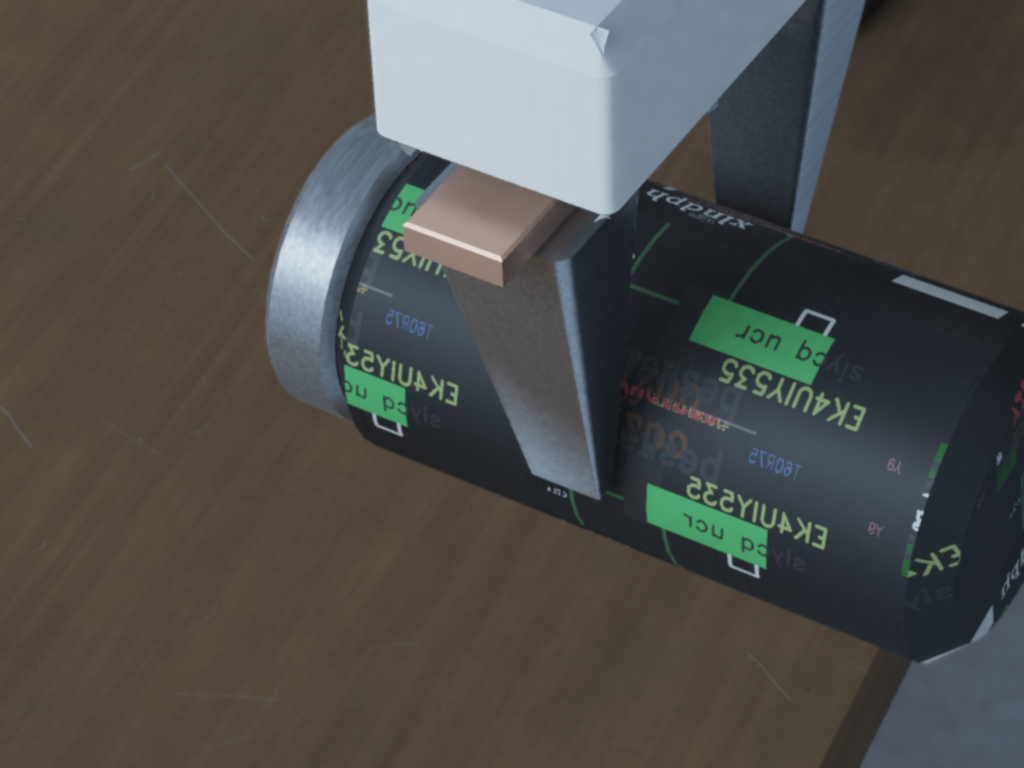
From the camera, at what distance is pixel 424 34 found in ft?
1.693

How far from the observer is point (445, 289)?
0.602 meters

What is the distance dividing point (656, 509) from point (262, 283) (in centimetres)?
35.0

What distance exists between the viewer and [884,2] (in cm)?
99.8

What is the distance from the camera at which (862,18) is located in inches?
38.97

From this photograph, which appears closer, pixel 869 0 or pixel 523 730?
pixel 523 730

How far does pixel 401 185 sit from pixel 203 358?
0.302 meters

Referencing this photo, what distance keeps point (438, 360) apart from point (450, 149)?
82mm

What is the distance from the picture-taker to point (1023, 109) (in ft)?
3.182

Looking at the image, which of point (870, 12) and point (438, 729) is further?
point (870, 12)

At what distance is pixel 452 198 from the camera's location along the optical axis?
531mm

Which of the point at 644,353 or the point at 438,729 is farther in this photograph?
the point at 438,729

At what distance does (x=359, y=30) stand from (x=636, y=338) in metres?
0.429

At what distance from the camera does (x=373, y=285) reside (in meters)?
0.608

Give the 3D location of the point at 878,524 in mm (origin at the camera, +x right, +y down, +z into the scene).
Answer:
(60, 23, 569)

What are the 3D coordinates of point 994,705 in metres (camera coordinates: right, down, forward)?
(0.237, 0.158, 1.710)

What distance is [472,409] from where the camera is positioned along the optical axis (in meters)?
0.603
